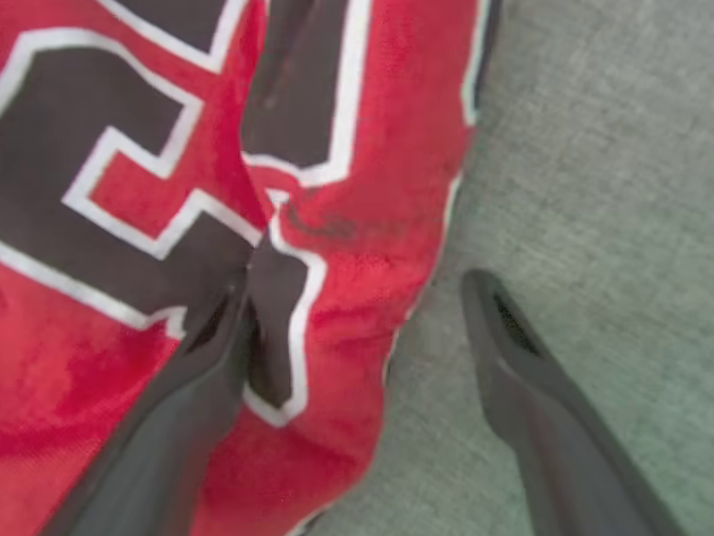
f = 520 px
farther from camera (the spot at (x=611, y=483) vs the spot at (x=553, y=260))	spot at (x=553, y=260)
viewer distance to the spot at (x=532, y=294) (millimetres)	96
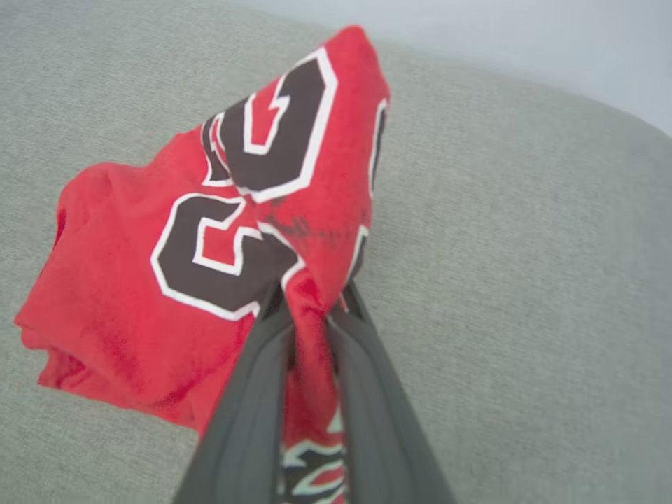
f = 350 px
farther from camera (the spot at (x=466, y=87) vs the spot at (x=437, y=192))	spot at (x=466, y=87)
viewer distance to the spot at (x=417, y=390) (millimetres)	204
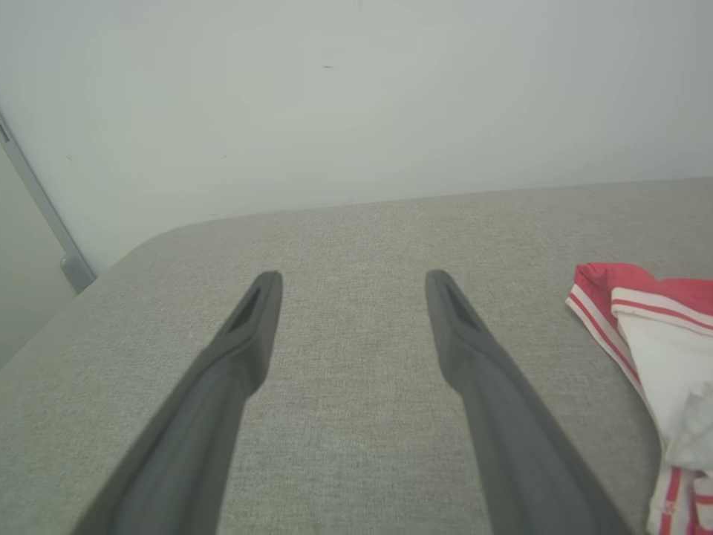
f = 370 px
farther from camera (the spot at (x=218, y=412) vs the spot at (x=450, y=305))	spot at (x=450, y=305)
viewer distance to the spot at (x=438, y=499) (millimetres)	180
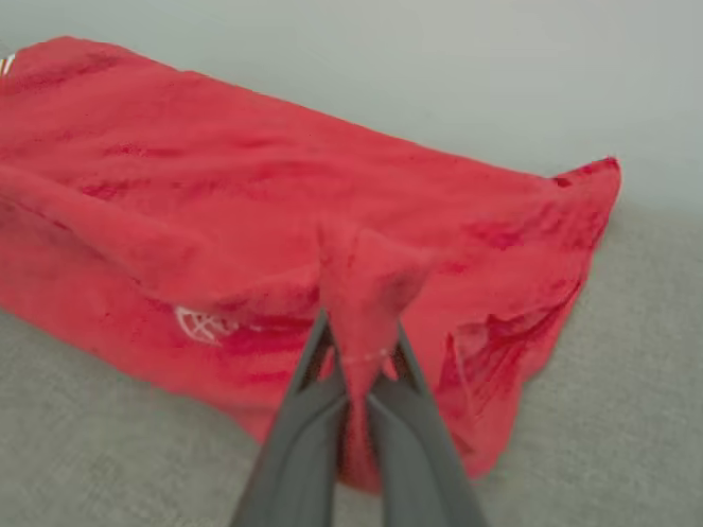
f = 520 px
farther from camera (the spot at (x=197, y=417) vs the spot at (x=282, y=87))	spot at (x=282, y=87)
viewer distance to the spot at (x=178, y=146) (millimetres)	315
